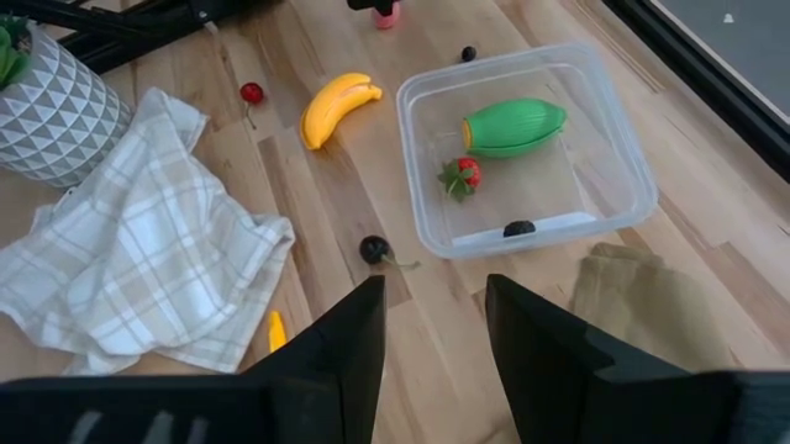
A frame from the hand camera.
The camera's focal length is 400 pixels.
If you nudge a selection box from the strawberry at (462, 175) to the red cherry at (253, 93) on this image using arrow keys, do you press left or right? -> left
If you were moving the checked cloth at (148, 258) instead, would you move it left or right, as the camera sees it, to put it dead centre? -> right
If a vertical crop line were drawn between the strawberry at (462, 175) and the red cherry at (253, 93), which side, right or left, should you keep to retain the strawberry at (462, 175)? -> right
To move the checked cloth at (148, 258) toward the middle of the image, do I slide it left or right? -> right
